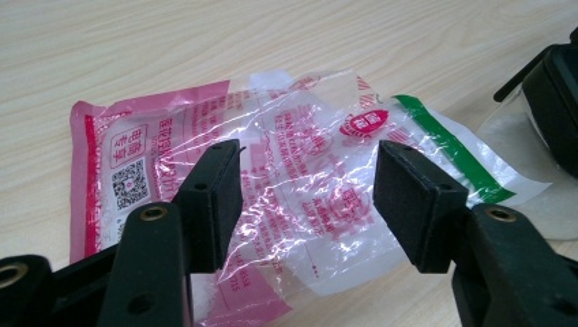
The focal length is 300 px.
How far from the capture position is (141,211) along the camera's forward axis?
72mm

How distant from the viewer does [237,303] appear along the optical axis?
0.138 metres

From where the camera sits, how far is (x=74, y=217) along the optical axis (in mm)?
165

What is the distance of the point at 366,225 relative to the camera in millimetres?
145

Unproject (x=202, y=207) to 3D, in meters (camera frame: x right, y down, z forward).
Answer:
(-0.022, 0.011, 0.075)

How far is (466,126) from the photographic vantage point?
0.765 ft

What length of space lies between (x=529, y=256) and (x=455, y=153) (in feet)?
0.350

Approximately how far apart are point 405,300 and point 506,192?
0.076m

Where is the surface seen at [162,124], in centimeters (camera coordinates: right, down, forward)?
(-7.3, -2.3, 17.2)

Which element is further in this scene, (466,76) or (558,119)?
(466,76)

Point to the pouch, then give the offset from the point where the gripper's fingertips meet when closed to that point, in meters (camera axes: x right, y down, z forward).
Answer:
[286, 184], offset (-0.011, 0.004, 0.042)

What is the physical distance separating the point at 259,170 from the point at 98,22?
0.230 m

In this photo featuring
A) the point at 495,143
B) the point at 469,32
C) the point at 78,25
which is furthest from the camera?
the point at 469,32

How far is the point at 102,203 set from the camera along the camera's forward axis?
162mm

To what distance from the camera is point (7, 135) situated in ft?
0.646

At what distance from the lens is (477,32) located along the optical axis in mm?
303

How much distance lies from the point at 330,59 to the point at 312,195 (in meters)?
0.155

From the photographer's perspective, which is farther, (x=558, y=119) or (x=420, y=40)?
(x=420, y=40)
